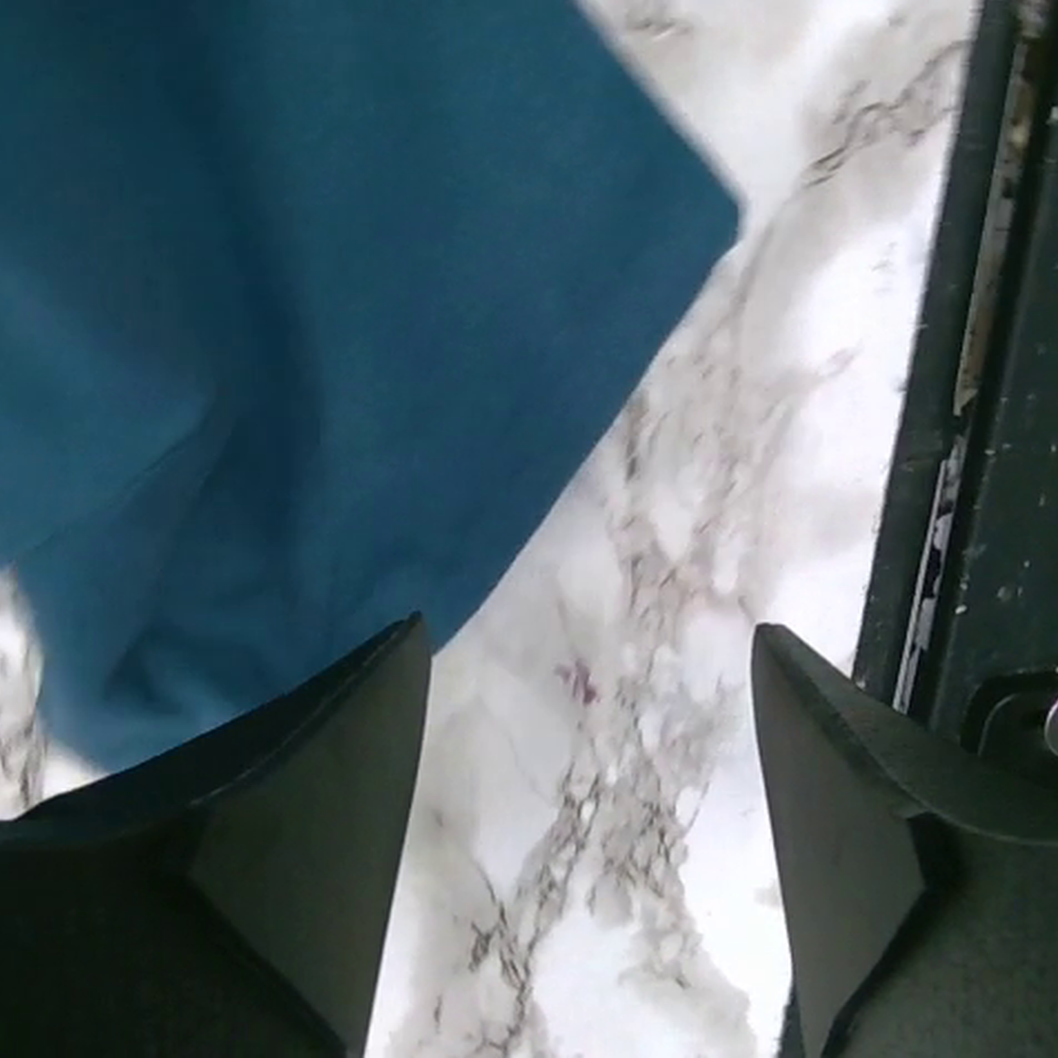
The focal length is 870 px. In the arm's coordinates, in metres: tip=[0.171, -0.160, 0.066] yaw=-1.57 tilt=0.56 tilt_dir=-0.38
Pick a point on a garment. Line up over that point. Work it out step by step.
Garment: at (298, 278)
Where the gripper would land: (546, 536)
Offset right in the picture ≈ -0.045 m
Offset up in the picture ≈ 0.058 m
Picture right, in the arm's axes = (cos(yaw), sin(yaw)) = (cos(-1.57), sin(-1.57)) = (0.001, -1.000)
Picture up, in the arm's axes = (-sin(yaw), cos(yaw)) = (1.000, 0.001)
Move = offset right × picture right + offset up × picture up = -0.045 × (0.001, -1.000) + 0.058 × (1.000, 0.001) = (0.058, 0.045) m
Target = tip + move = (0.171, -0.160) + (0.058, 0.045) = (0.229, -0.115) m
Length of the move = √(0.058² + 0.045²) = 0.073 m
Lined up to begin with (within 0.02 m)? 0.073 ≥ 0.02, so no
